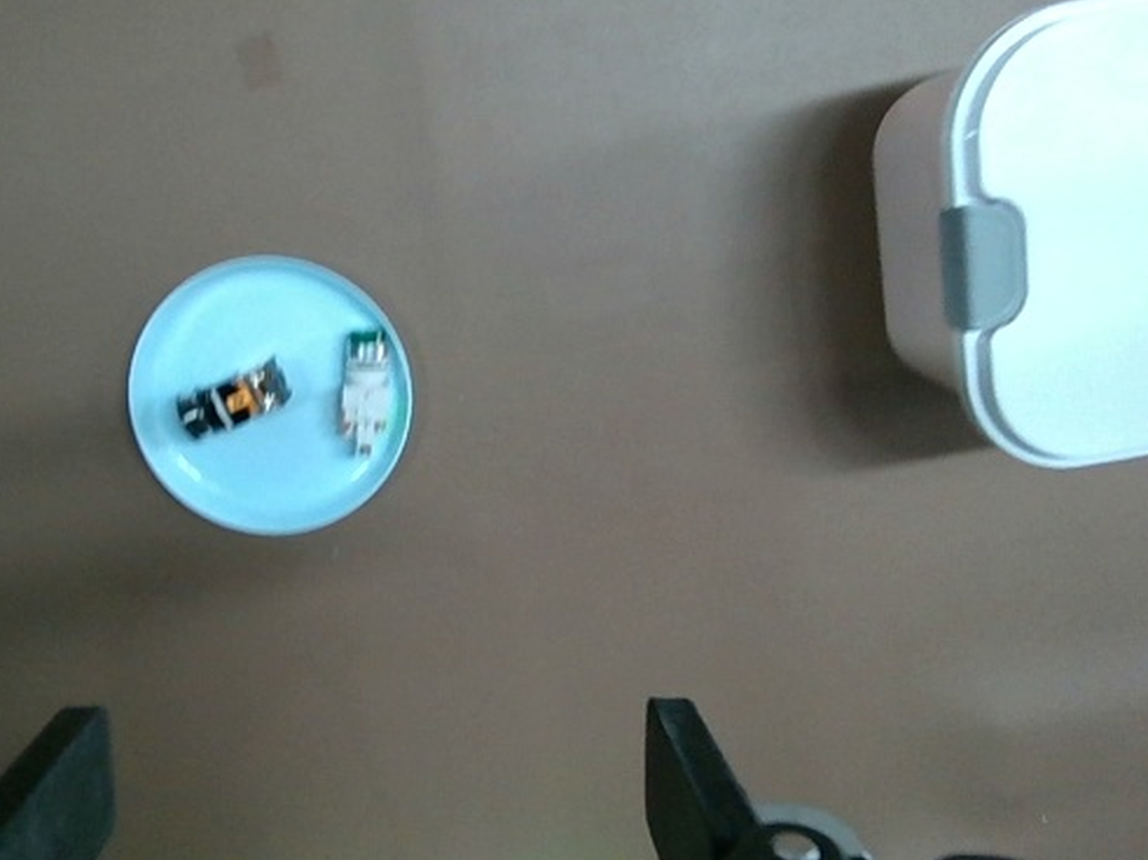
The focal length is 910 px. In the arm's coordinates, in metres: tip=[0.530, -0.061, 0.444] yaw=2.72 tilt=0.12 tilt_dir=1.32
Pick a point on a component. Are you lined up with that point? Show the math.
Component: at (225, 405)
Going straight down, the gripper lands at: (413, 332)
Error right in the picture ≈ -0.122 m
Error up in the picture ≈ -0.039 m
Picture right, in the arm's axes = (cos(yaw), sin(yaw)) = (cos(2.72), sin(2.72)) = (-0.912, 0.409)
Picture up, in the arm's axes = (-sin(yaw), cos(yaw)) = (-0.409, -0.912)
Move = error right * picture right + error up * picture up = -0.122 * (-0.912, 0.409) + (-0.039) * (-0.409, -0.912) = (0.127, -0.014) m
New position = tip + move = (0.530, -0.061) + (0.127, -0.014) = (0.657, -0.075) m
Distance to move = sqrt(0.127^2 + (-0.014)^2) = 0.128 m
Lined up (within 0.02 m)? 0.128 >= 0.02, so no
